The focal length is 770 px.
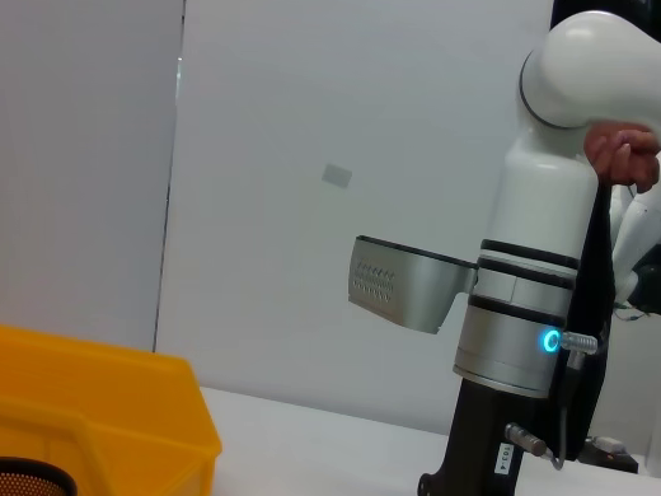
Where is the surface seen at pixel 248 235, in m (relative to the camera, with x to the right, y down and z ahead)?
(-0.094, -0.014, 0.889)

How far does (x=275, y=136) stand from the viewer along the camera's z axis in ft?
2.859

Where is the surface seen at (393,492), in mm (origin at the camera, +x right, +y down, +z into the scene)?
(54, 212, 676)

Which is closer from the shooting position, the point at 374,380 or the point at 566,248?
the point at 566,248

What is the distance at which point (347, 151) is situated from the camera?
33.70 inches

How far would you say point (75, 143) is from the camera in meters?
0.714

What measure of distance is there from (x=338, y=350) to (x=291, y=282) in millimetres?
93

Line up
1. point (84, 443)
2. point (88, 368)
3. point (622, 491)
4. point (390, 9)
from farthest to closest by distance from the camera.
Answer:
point (390, 9), point (622, 491), point (88, 368), point (84, 443)

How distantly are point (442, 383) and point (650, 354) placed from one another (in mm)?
1877

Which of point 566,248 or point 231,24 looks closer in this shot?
point 566,248

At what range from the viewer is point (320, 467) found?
71.2 cm

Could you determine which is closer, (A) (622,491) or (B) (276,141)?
(A) (622,491)

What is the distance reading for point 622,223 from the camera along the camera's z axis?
1.941m

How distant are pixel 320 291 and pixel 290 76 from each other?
9.58 inches

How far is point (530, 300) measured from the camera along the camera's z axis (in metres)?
0.465

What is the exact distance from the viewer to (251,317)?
896 millimetres

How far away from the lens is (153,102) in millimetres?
847

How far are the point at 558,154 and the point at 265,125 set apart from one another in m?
0.450

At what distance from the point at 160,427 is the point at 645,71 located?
40.4cm

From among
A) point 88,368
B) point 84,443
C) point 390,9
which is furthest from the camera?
point 390,9

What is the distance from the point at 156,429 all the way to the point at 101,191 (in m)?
0.289

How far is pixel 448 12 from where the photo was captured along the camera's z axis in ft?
2.693

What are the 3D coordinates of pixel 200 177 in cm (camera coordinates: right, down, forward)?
(-15.1, -8.2, 89.5)
